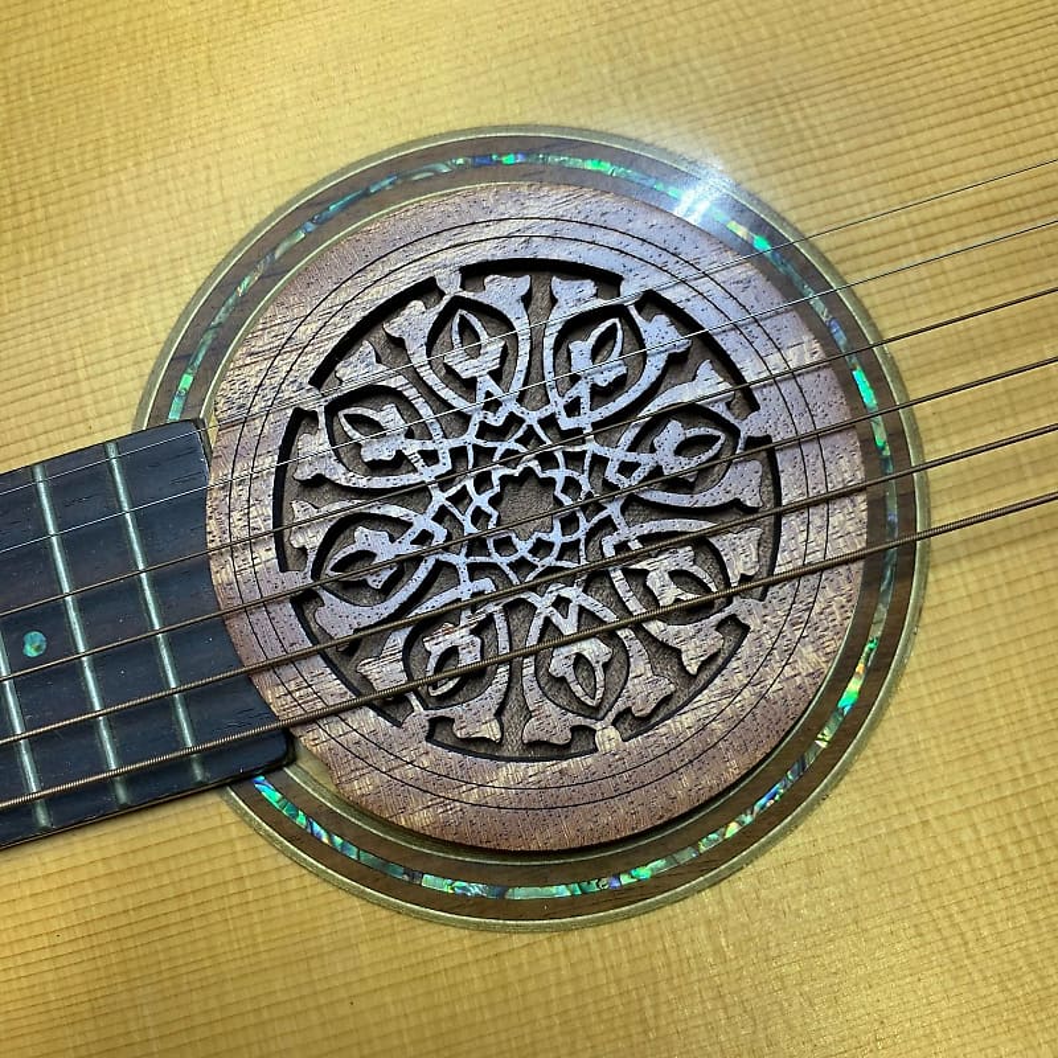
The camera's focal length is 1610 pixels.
| measured depth of the fret wire at column 151, row 605 | 25.4cm |
| the soundhole rosette at column 532, row 466 depth estimate | 25.1cm |
| the soundhole rosette at column 532, row 466 distance from the fret wire at column 151, row 605 | 6.4cm |
| the spot at column 32, row 168 range from camera | 27.6cm |
